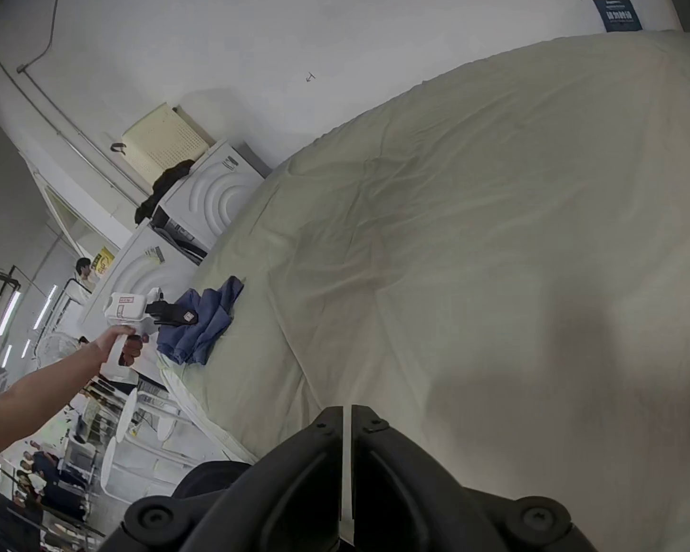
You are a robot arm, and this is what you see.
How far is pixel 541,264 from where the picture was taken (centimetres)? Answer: Around 16.7 centimetres.
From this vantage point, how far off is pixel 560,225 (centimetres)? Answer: Around 17.0 centimetres.
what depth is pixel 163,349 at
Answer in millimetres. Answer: Around 520 millimetres.
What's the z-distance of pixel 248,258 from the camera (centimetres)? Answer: Around 60.9 centimetres.
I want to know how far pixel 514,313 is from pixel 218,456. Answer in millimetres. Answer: Around 1470 millimetres.
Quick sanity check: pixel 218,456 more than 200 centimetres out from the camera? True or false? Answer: False.
